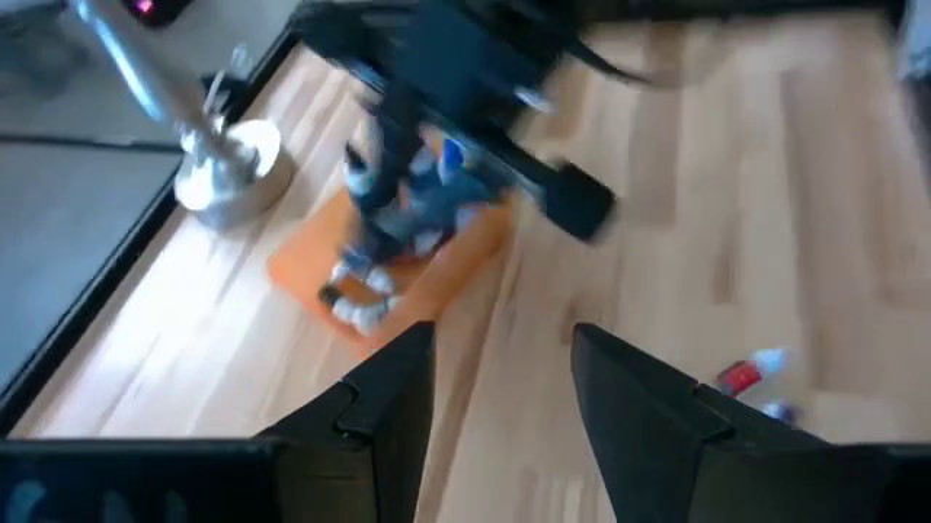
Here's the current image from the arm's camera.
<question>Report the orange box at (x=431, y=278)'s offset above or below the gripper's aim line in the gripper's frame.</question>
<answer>You'd move 8.9 cm down.</answer>
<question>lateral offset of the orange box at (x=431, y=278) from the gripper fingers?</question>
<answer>Just about 4.2 cm left.</answer>
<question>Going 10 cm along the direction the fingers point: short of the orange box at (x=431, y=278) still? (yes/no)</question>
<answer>Yes.</answer>
